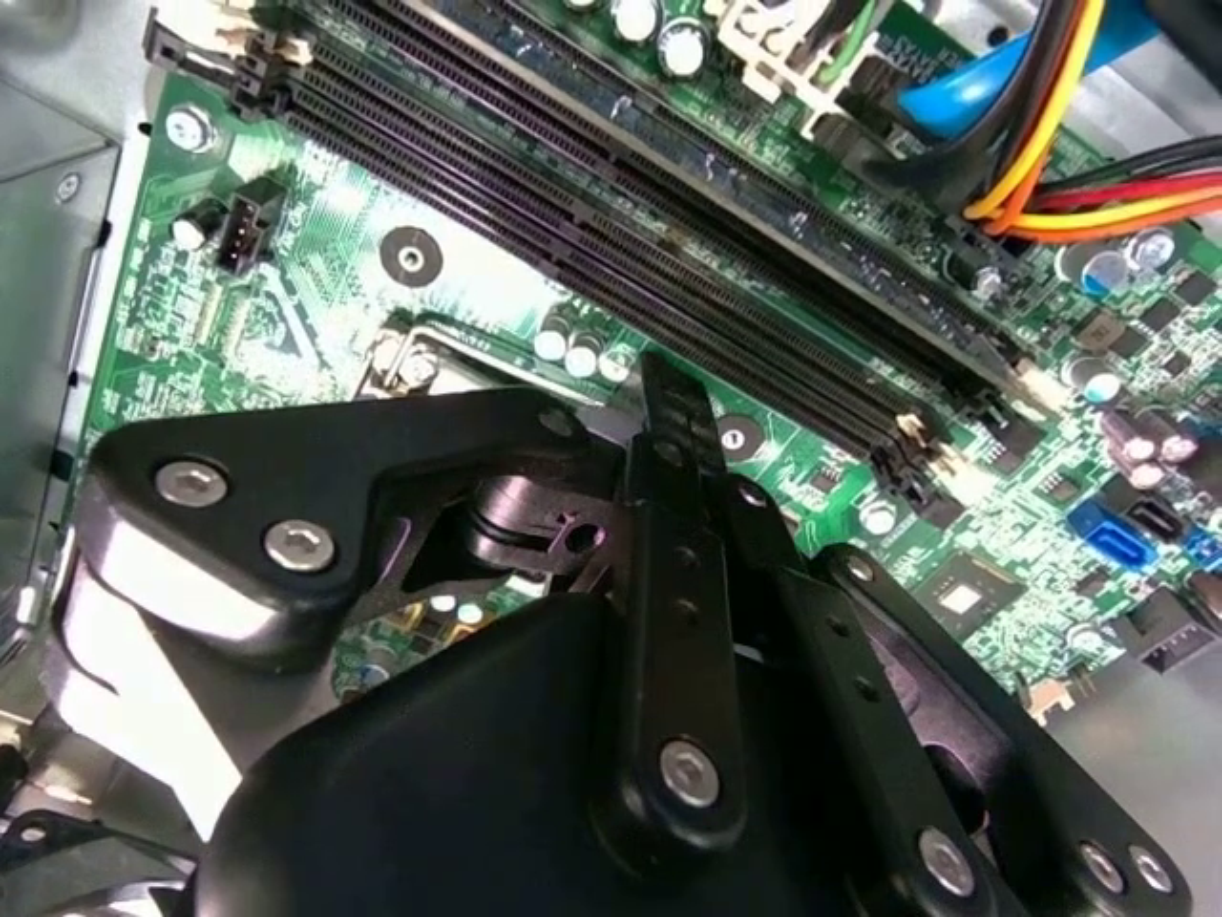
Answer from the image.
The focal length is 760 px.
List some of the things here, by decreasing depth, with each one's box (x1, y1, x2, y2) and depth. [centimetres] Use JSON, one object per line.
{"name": "white plastic connector", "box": [1027, 678, 1075, 728], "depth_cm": 19.1}
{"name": "green computer motherboard", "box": [86, 0, 1222, 695], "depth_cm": 14.5}
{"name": "white plastic connector", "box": [930, 445, 999, 508], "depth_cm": 14.0}
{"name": "white plastic connector", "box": [1016, 359, 1073, 415], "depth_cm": 12.6}
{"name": "white plastic connector", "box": [703, 0, 876, 139], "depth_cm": 10.0}
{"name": "blue cable", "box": [899, 0, 1157, 138], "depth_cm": 10.0}
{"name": "yellow wire", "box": [1012, 187, 1218, 231], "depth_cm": 9.7}
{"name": "red wire", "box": [1031, 170, 1222, 212], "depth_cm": 9.4}
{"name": "yellow wire", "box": [964, 0, 1106, 220], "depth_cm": 7.9}

